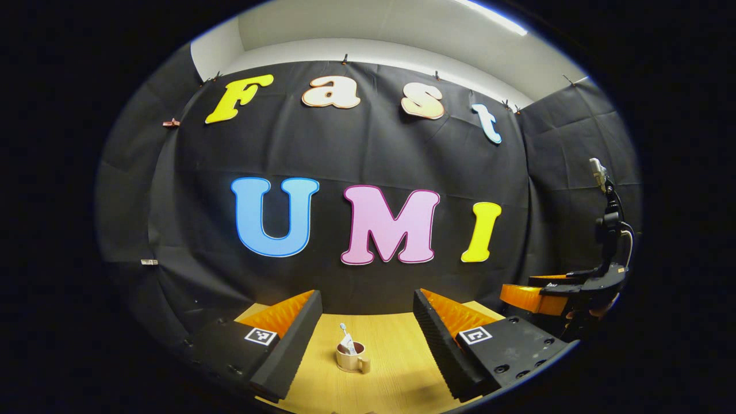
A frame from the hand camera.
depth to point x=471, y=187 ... 0.681 metres
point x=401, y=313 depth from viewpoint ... 0.691 metres
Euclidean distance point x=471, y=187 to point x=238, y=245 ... 0.973 metres
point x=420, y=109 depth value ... 0.671 metres
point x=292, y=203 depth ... 0.590 metres
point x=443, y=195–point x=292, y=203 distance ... 0.561 metres
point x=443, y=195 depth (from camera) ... 0.673 metres
